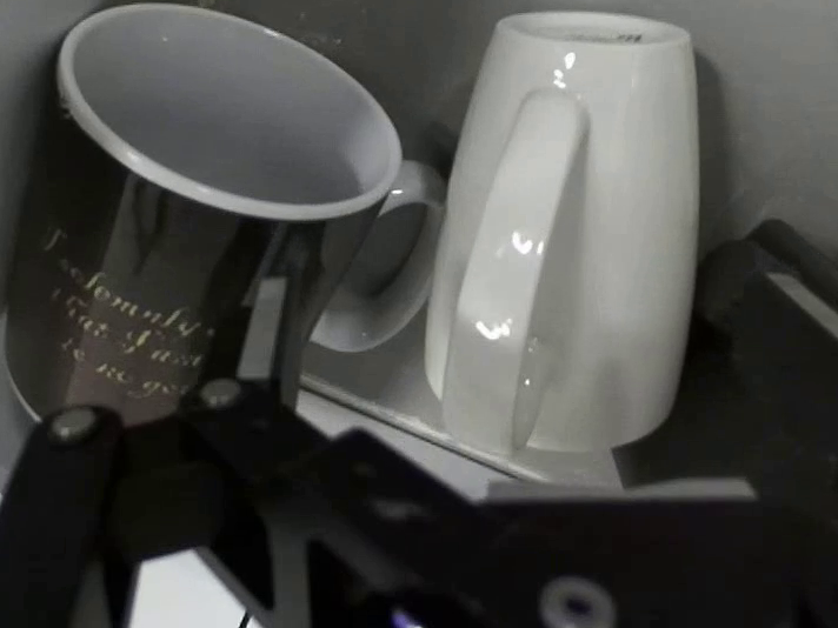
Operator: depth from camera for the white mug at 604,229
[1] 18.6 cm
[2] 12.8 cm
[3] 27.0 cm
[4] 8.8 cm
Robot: [1] 18.6 cm
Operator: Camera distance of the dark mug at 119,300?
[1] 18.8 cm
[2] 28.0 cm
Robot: [1] 18.8 cm
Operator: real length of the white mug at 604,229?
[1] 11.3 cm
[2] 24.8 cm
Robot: [1] 11.3 cm
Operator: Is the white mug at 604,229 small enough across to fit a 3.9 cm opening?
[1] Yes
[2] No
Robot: [2] No
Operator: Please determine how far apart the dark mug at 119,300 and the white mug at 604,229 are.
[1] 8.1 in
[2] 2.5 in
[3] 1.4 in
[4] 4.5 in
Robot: [4] 4.5 in
